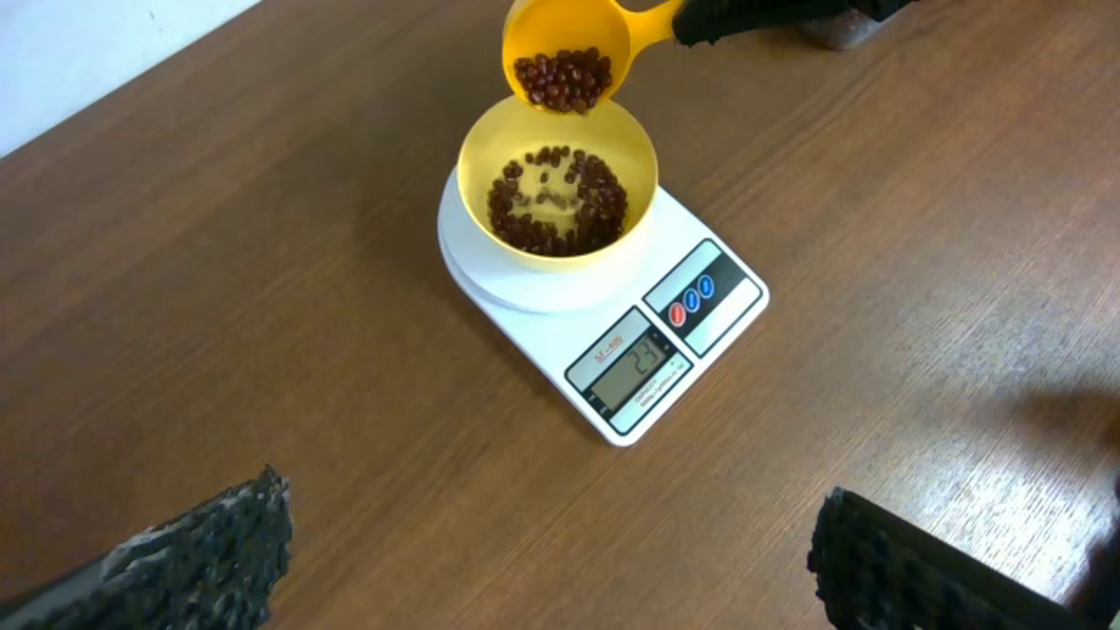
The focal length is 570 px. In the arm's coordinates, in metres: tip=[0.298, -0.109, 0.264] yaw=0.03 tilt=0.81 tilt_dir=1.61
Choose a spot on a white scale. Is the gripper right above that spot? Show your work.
White scale: at (623, 329)
Spot straight below the gripper: (564, 524)
Offset right in the image ~ 0.038 m
Offset up in the image ~ 0.121 m
Image right, in the arm's axes = (cos(yaw), sin(yaw)) = (cos(0.03), sin(0.03)) = (1.000, 0.030)
Image up, in the arm's axes = (-sin(yaw), cos(yaw)) = (-0.030, 1.000)
Move = offset right * image right + offset up * image up = 0.038 * (1.000, 0.030) + 0.121 * (-0.030, 1.000) = (0.034, 0.122) m
Target = tip + move = (0.298, -0.109) + (0.034, 0.122) = (0.332, 0.013) m
Length of the move = sqrt(0.034**2 + 0.122**2) = 0.127 m
Lined up (within 0.02 m)? 0.127 >= 0.02, so no
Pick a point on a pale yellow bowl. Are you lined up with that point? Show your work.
Pale yellow bowl: at (515, 130)
Spot straight below the gripper: (564, 524)
Offset right in the image ~ -0.034 m
Offset up in the image ~ 0.244 m
Image right, in the arm's axes = (cos(yaw), sin(yaw)) = (cos(0.03), sin(0.03)) = (1.000, 0.030)
Image up, in the arm's axes = (-sin(yaw), cos(yaw)) = (-0.030, 1.000)
Move = offset right * image right + offset up * image up = -0.034 * (1.000, 0.030) + 0.244 * (-0.030, 1.000) = (-0.041, 0.243) m
Target = tip + move = (0.298, -0.109) + (-0.041, 0.243) = (0.257, 0.134) m
Length of the move = sqrt((-0.041)**2 + 0.243**2) = 0.246 m
Lined up (within 0.02 m)? 0.246 >= 0.02, so no
